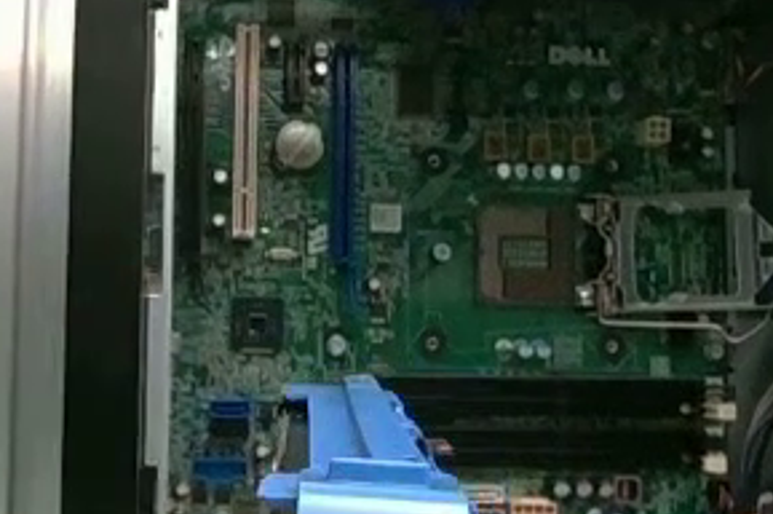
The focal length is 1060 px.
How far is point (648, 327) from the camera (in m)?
0.437
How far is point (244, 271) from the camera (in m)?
0.429
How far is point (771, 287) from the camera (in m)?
0.413
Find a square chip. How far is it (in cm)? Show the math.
Pixel: (528, 242)
Edges: (477, 254), (576, 254)
Span in the image = 576 - 477 = 99 px
True span ≈ 4.1 cm
Depth = focal length · true span / span in the image = 1060 · 4.1 / 99 = 43.9 cm
